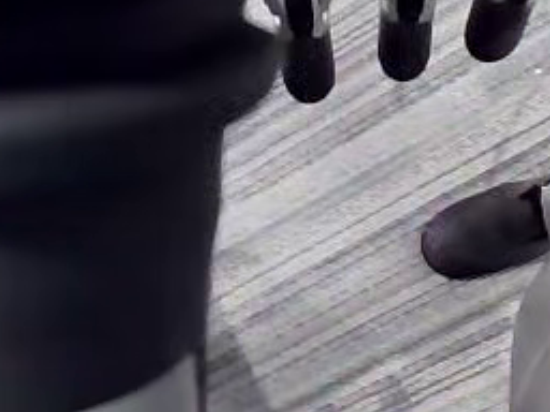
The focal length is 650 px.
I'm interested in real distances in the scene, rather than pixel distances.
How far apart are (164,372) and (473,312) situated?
56.0 centimetres

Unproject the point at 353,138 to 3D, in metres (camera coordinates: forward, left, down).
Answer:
(0.643, -0.079, -0.067)

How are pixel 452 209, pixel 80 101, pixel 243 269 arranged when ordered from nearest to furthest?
pixel 80 101
pixel 452 209
pixel 243 269

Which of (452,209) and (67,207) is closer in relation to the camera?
(67,207)

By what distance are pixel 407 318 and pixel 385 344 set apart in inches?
1.29

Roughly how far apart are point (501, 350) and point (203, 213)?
56.3 centimetres

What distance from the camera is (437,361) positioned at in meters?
0.596

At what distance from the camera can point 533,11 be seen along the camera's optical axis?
1.909ft

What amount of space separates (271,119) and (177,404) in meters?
0.614

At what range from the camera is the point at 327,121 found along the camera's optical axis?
656mm

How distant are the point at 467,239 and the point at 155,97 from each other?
534 millimetres

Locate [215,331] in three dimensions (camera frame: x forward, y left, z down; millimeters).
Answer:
(684, 61, 132)

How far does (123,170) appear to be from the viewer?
5.5 centimetres

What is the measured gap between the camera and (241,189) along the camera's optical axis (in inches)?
26.97

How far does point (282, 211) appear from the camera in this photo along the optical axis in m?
0.666

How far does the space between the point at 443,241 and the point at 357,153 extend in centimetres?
12.9

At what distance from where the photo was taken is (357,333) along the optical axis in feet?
2.057

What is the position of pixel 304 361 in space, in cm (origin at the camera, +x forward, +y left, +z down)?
(64.6, -3.0, 15.6)

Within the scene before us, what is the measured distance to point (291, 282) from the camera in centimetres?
65.8

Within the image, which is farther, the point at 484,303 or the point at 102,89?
the point at 484,303

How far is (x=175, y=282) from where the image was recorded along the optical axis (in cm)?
6.5

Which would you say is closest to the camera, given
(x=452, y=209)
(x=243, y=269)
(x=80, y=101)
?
(x=80, y=101)

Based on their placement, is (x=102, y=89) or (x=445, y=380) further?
(x=445, y=380)
